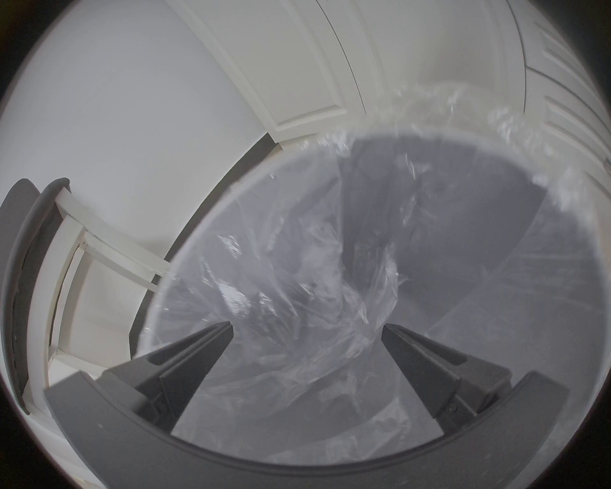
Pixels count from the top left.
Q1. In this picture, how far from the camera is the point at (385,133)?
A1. Around 7.7 centimeters.

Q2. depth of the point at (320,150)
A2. Around 9.6 centimeters.

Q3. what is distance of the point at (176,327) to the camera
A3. Around 8.6 centimeters.

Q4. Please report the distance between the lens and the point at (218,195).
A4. Around 68.4 centimeters.

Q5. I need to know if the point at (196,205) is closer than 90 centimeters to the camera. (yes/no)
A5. Yes.

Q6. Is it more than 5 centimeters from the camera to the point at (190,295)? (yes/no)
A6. Yes.

